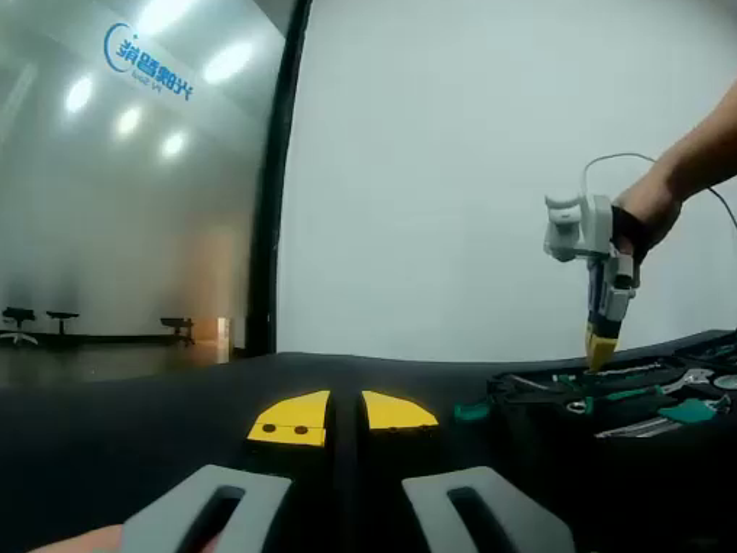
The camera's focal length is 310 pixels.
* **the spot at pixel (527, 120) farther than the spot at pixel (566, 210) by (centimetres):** 35.1
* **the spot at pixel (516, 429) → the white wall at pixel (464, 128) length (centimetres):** 66.4
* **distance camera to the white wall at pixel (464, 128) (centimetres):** 64.5
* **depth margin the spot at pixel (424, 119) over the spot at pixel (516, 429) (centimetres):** 49.3
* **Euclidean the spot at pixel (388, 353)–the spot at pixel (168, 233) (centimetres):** 51.5
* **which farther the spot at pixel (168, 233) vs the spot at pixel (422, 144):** spot at pixel (422, 144)
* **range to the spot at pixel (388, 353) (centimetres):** 66.3
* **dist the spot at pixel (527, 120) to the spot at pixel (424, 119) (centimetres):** 26.0
